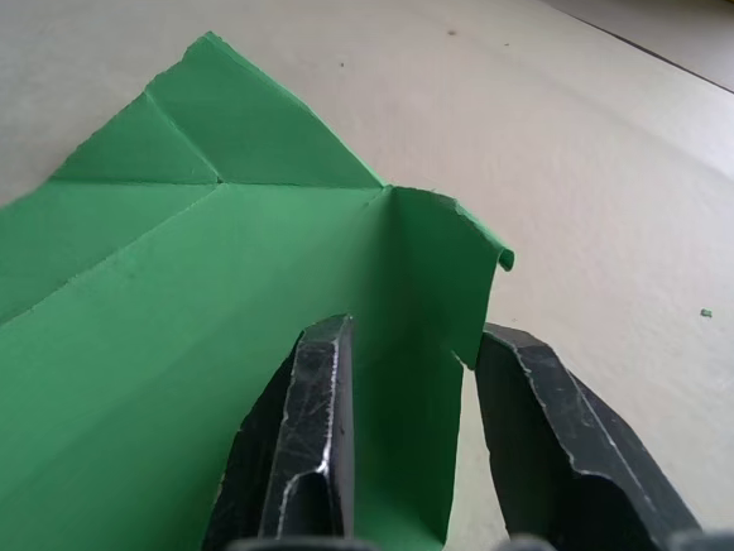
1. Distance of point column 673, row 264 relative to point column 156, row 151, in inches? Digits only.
6.5
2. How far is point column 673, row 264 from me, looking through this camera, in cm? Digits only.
15.0
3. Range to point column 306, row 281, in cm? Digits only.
13.3
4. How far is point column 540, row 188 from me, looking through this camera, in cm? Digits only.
16.4
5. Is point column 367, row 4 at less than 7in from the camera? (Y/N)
N
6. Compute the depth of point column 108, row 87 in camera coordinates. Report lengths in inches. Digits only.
7.2
